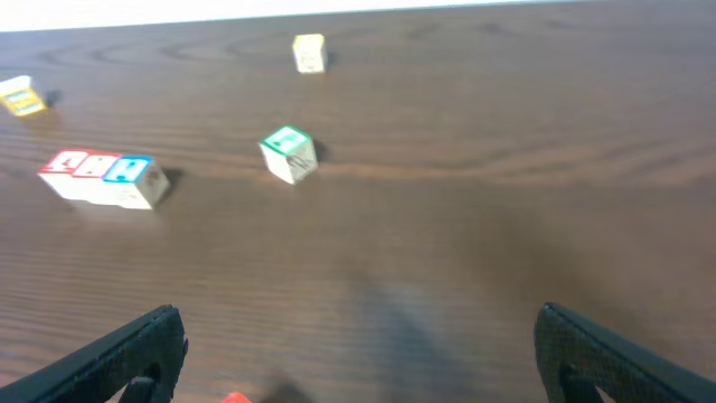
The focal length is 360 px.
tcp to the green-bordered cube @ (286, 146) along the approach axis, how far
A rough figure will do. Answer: about 20 centimeters
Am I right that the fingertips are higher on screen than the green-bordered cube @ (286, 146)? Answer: no
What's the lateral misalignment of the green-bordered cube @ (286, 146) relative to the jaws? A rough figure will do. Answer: left: 5 centimeters
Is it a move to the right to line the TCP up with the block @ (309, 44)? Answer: no
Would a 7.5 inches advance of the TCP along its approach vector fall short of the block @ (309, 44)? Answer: yes
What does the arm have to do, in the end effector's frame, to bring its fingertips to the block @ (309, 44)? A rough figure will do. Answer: left: 5 centimeters, then up: 6 centimeters, then forward: 36 centimeters
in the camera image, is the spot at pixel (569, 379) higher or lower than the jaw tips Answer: lower
